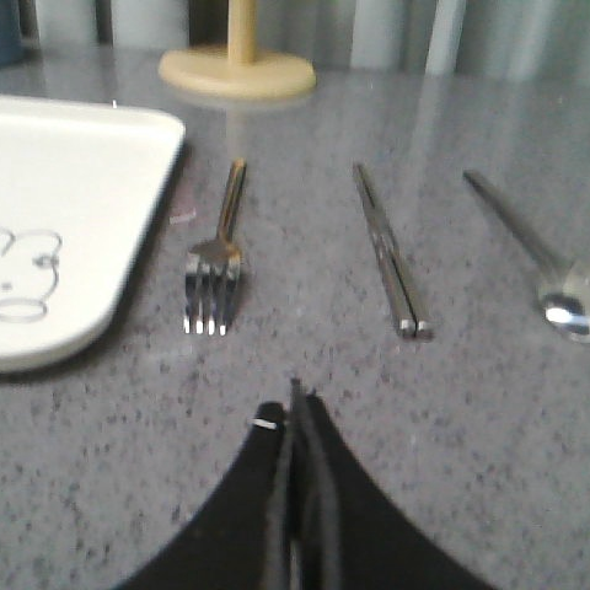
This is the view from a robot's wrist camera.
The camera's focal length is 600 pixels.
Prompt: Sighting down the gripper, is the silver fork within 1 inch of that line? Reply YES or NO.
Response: NO.

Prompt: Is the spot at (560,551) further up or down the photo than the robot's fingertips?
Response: Down.

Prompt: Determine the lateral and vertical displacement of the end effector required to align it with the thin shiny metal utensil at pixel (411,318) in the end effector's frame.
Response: Right by 2.0 inches, down by 1.4 inches.

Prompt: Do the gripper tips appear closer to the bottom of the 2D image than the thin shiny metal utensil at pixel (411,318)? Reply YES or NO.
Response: YES.

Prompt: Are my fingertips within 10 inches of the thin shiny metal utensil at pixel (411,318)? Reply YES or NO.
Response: YES.

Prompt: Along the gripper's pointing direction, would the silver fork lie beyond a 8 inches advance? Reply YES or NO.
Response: NO.

